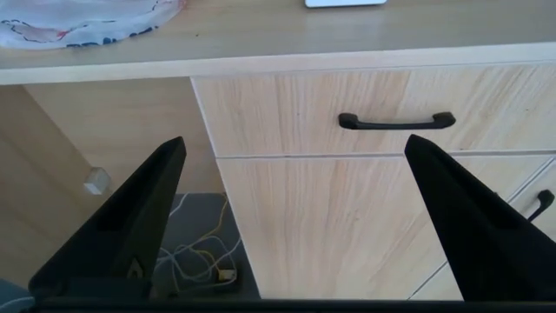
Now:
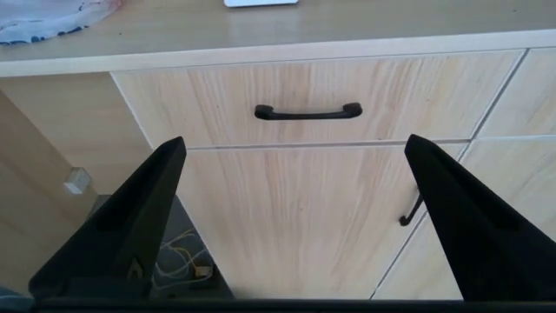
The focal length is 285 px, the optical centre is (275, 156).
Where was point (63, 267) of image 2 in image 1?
on the gripper
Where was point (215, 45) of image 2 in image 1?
[313, 49]
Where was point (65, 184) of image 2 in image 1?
[85, 184]
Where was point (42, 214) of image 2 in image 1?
[64, 214]
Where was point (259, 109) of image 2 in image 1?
[344, 118]
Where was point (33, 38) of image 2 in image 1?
[105, 40]
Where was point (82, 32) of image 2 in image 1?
[152, 33]
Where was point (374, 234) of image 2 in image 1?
[426, 243]
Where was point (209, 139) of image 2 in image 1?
[278, 148]
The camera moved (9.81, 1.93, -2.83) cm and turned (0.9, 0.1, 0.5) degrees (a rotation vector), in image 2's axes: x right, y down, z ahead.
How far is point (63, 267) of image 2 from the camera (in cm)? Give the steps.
In image 1: it moves with the camera, so can't triangulate
Depth ≈ 6.2 cm
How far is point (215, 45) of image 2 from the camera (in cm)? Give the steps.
In image 1: (313, 49)
Lens distortion: small
With the camera's turn undone = (313, 49) rotated by (-0.9, -0.1, -0.5) degrees = (311, 54)
Parallax in x = 311 − 215 = 96 px
Pixels from centre = 311 − 275 = 36 px
Depth = (focal length × move right − pixels from centre × move ahead) ÷ parallax = (285 × 9.81 − 36 × (-2.83)) ÷ 96 = (2795.85 − (-101.88)) ÷ 96 = 2897.73 ÷ 96 = 30.2 cm
